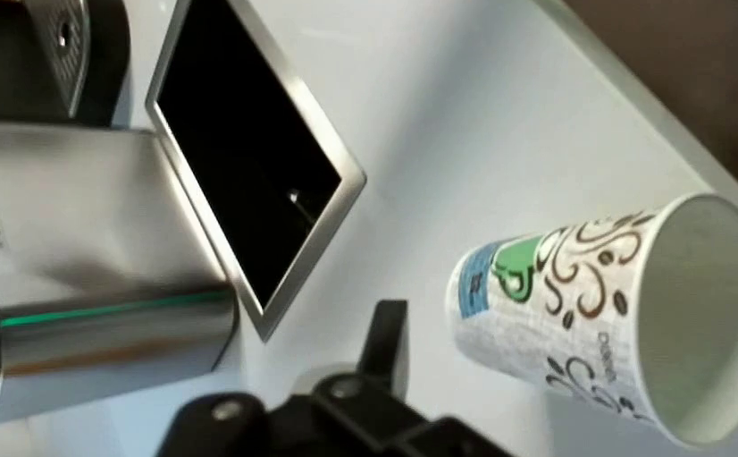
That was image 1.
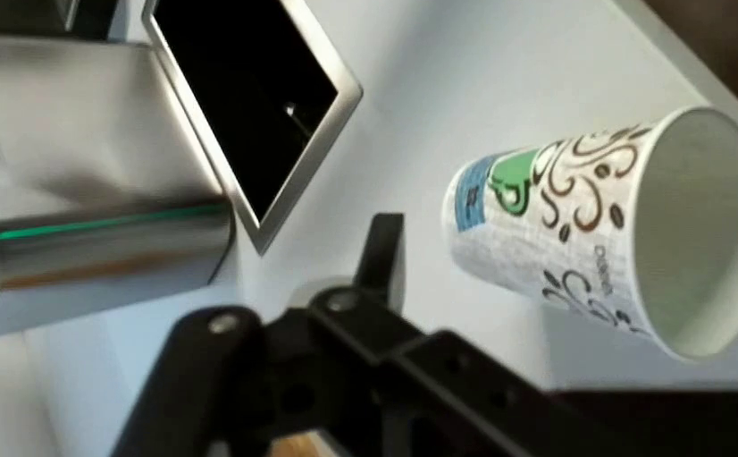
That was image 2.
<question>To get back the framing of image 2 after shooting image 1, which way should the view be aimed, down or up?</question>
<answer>down</answer>
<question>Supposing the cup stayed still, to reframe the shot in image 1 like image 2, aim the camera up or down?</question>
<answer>down</answer>
